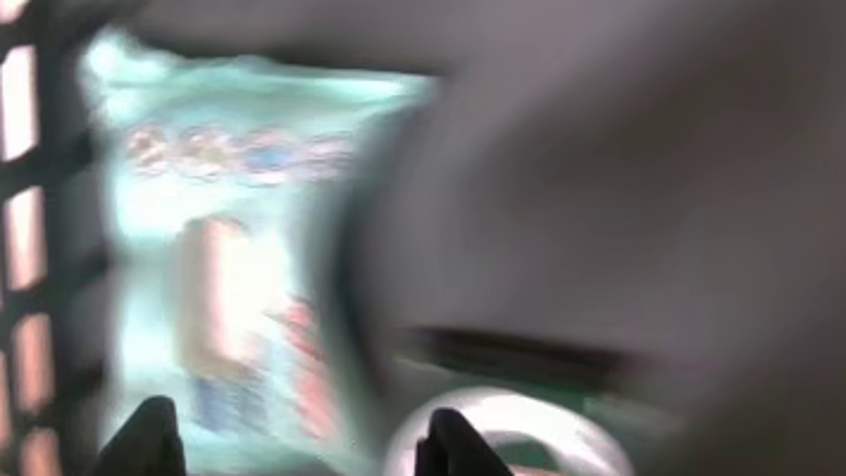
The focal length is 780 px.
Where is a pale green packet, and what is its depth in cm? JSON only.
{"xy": [237, 139], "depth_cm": 19.1}
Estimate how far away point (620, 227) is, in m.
0.23
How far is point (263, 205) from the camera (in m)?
0.19
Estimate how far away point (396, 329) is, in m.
0.24
